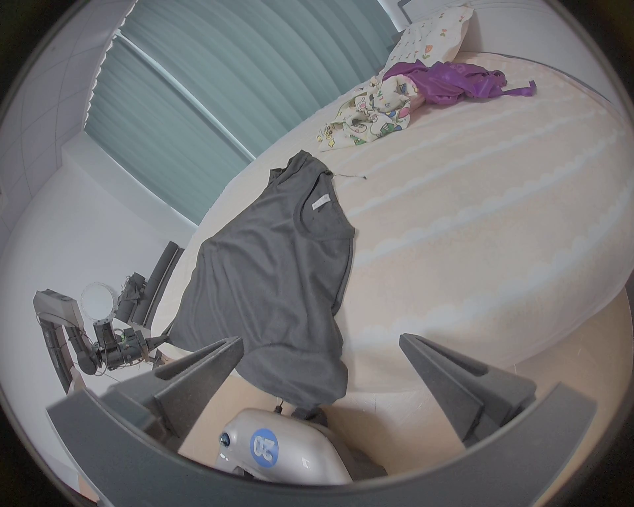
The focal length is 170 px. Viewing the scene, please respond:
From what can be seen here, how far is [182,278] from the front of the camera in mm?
674

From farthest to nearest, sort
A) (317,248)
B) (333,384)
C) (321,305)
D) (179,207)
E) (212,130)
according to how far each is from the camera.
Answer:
(179,207) > (212,130) > (317,248) > (321,305) > (333,384)

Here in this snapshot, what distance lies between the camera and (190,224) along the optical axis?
228.1 centimetres

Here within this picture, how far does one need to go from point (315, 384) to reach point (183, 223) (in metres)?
2.944

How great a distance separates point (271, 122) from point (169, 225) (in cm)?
200.4

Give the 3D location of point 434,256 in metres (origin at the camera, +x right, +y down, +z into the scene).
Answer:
(0.101, 0.002, 0.130)

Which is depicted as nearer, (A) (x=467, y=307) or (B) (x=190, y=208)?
(A) (x=467, y=307)

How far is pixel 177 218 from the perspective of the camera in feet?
6.926

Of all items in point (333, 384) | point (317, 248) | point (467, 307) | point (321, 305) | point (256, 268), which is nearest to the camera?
point (467, 307)

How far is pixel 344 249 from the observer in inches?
7.35

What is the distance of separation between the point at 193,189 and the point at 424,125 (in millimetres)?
2519

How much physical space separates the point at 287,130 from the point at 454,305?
181.3 cm

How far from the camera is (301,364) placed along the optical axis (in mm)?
146

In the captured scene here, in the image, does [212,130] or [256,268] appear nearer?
[256,268]

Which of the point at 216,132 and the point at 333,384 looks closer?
the point at 333,384

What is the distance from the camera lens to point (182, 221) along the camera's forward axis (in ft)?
7.134

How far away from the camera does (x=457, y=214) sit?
0.437 feet

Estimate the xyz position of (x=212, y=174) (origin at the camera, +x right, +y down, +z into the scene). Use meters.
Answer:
(-1.243, -0.949, 1.736)

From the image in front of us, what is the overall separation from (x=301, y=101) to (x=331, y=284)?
1.711 metres

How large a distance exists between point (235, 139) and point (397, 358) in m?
2.021

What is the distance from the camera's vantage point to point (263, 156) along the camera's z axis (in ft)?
3.654

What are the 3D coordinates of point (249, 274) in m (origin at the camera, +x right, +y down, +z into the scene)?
(-0.115, 0.035, 0.283)

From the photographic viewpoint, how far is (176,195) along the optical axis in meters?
1.889
